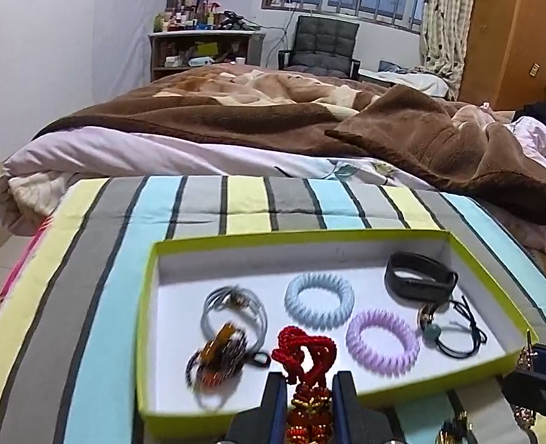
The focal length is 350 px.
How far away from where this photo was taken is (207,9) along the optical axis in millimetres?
2287

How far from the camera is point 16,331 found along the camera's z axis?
0.21 m

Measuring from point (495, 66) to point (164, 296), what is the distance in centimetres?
224.1

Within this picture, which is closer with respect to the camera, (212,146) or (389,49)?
(212,146)

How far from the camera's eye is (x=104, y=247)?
0.31 m

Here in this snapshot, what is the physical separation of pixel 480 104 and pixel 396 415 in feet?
7.44

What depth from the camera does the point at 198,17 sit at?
230.0 cm

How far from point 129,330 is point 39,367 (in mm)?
74

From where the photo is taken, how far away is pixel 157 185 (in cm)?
41.0

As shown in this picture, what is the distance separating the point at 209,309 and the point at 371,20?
2759 millimetres

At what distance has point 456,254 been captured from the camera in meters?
0.31

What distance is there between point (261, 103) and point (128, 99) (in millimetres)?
340

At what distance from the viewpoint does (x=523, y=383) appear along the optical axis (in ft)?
0.38

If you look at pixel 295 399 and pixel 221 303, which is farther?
pixel 221 303

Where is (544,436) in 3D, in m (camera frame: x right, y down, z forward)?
(0.193, 0.143, 0.157)

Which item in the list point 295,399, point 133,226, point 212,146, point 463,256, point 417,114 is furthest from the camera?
point 417,114

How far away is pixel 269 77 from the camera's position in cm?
121.2

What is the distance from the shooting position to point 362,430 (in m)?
0.08

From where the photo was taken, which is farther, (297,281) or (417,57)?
(417,57)

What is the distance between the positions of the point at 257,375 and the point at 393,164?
54.2cm

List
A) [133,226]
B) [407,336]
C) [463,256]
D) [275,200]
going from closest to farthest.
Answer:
[407,336] → [463,256] → [133,226] → [275,200]

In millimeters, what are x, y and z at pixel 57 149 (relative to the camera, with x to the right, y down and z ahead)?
(-408, -157, 570)

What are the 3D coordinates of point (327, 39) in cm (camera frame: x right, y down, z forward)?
(35.0, -134.9, 228.9)
